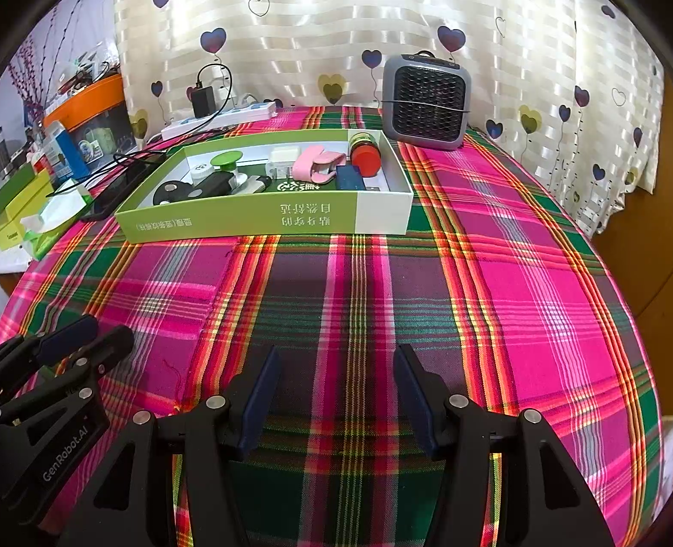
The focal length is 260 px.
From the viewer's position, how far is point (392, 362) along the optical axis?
121 millimetres

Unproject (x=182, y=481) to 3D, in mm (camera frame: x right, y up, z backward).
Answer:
(-70, -93, -75)

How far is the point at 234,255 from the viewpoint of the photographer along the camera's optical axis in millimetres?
173

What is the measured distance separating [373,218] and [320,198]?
0.038 metres

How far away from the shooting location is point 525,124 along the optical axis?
17.87 inches

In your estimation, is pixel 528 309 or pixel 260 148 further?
pixel 260 148

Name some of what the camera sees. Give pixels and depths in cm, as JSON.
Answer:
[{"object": "pink clip", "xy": [313, 166], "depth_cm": 22.6}, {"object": "grey heater", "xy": [426, 102], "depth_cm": 26.9}, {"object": "green knob", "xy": [226, 161], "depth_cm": 21.7}, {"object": "red-capped bottle", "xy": [365, 158], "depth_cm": 22.8}]

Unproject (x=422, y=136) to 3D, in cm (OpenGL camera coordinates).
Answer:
(11.3, 18.2, -30.4)

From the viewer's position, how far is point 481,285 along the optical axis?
0.154 metres

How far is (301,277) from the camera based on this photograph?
15.9 centimetres

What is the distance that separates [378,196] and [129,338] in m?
0.178

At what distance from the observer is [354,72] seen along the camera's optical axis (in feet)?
1.443

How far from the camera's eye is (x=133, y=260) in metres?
0.173

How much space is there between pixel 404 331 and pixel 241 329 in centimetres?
8.7

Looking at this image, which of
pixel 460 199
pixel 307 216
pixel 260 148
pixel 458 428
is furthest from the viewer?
pixel 260 148

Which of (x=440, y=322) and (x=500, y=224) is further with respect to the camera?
(x=500, y=224)

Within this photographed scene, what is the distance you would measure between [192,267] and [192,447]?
0.141 m

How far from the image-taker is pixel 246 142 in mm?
262
